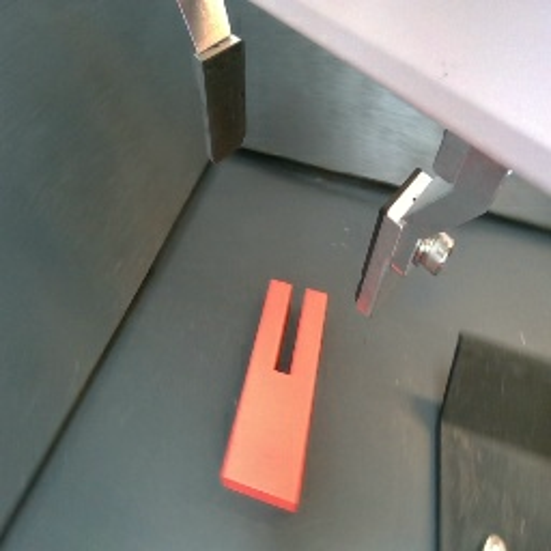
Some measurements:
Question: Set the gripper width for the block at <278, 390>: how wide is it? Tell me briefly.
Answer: I'd estimate 4.0 centimetres.

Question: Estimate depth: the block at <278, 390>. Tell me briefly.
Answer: It's about 19.3 centimetres away.

